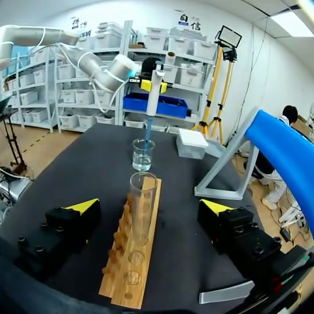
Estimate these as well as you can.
Q: distance between the tube at (142, 206) and pixel (205, 143)? Use mm. No need to be exact. Just the number.
Answer:
457
Which is nearer in depth, the rack at (129, 265) or the tube at (142, 206)?
Answer:
tube
Quick one: pixel (248, 93) or pixel (260, 138), which is farther out from the camera?
Answer:
pixel (248, 93)
What's the range from the camera to pixel (72, 127)? Use mm. No need to be exact. Just the number.
Answer:
1940
Estimate depth: pixel (205, 143). Use mm. No need to be exact. Just the number.
Answer:
506
